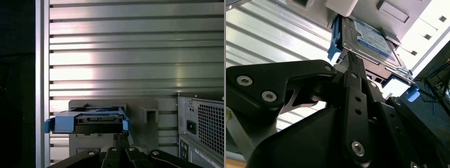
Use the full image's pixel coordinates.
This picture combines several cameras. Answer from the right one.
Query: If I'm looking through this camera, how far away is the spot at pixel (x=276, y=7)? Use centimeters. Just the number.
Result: 29.9
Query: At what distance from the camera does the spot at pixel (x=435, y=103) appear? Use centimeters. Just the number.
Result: 150.1
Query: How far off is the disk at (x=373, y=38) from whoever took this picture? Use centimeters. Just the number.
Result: 24.9
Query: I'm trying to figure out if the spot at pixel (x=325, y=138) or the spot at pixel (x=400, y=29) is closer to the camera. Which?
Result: spot at pixel (x=325, y=138)
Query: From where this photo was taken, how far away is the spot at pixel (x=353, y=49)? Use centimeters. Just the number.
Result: 18.4
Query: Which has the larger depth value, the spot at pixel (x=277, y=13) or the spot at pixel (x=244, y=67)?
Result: spot at pixel (x=277, y=13)
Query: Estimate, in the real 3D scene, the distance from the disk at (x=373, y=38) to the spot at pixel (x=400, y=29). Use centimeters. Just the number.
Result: 9.6
